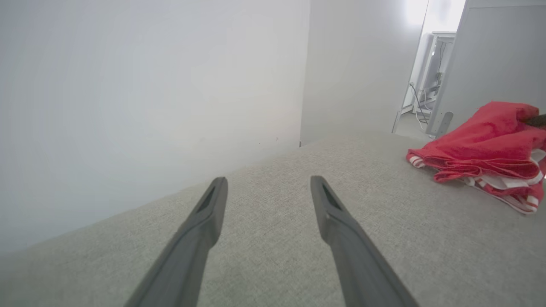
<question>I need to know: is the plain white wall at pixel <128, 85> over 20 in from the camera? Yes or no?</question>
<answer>No.</answer>
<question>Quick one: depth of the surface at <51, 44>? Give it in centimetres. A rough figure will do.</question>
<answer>27 cm.</answer>
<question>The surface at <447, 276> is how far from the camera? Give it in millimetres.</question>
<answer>162 mm.</answer>
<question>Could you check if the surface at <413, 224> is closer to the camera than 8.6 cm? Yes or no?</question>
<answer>No.</answer>
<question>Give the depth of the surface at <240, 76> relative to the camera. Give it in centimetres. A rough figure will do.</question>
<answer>48 cm.</answer>
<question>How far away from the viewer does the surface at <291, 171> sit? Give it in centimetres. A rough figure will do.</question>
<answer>32 cm.</answer>
